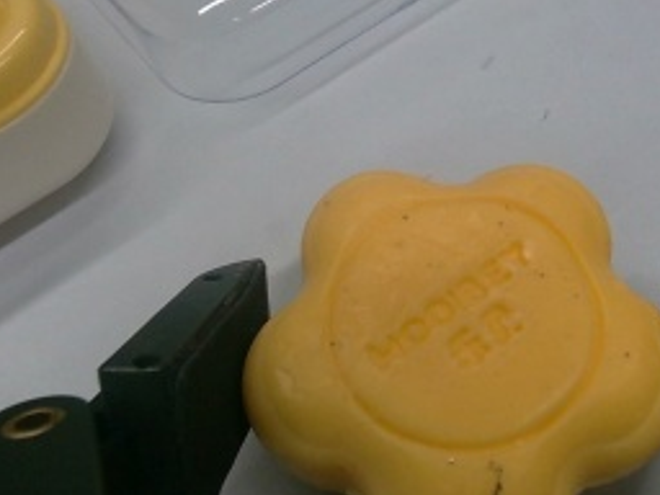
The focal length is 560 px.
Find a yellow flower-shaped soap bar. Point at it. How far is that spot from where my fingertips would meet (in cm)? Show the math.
Where the fingertips would meet: at (460, 300), depth ≈ 11.4 cm
Yellow flower-shaped soap bar: at (467, 372), depth ≈ 6.8 cm
Forward = object depth − fingertip depth = 6.8 − 11.4 = -4.6 cm
Right of the fingertips ≈ -0.3 cm
Down from the fingertips ≈ 0.6 cm
Distance = √(forward² + right² + down²) = √((-4.6)² + (-0.3)² + 0.6²) = 4.6 cm
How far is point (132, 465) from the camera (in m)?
0.06
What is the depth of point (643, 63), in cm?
14.3
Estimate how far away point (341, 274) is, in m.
0.08
